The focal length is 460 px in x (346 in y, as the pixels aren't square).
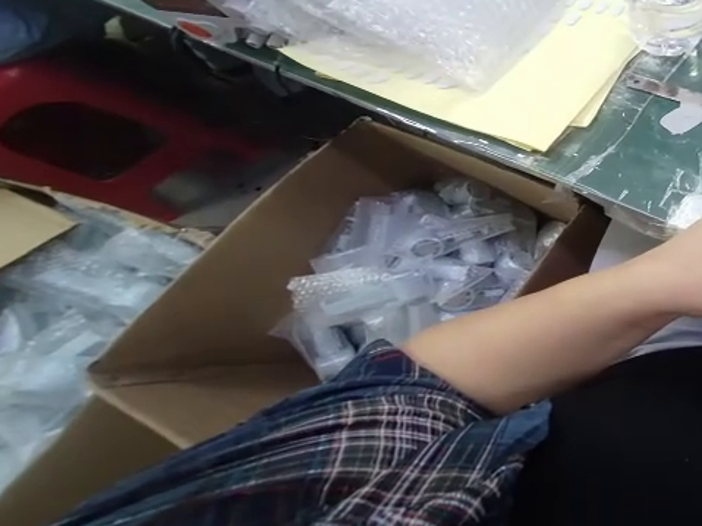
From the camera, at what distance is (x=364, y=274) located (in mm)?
936

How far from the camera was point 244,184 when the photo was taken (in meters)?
1.651

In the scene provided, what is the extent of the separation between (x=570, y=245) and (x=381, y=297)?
0.413m

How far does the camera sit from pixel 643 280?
0.608ft

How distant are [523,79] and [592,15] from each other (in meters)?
0.104

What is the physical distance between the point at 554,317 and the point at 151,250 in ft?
3.465

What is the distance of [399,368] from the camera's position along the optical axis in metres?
0.309

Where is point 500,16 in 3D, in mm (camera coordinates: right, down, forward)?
(94, -272, 373)

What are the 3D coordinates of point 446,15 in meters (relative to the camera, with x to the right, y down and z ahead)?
(0.051, -0.255, 0.370)

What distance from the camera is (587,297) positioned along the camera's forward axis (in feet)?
0.711

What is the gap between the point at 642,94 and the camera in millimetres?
308

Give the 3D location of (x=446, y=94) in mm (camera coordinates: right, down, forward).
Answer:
(58, -181, 401)

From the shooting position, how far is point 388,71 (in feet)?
1.423

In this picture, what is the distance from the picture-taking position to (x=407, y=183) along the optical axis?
0.990 metres

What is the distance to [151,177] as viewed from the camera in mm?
1791
